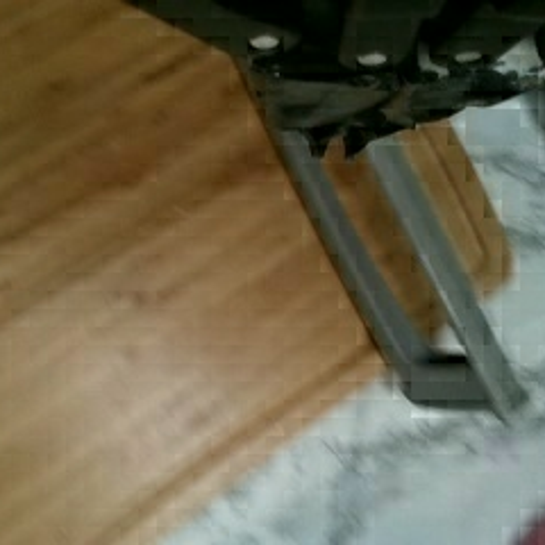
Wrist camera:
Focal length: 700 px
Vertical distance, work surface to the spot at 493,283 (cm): 1.6
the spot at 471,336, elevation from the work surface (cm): 7.5
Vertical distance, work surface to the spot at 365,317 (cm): 2.5
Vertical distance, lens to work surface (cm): 40.0
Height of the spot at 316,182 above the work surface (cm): 2.6
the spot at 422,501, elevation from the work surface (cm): 0.0
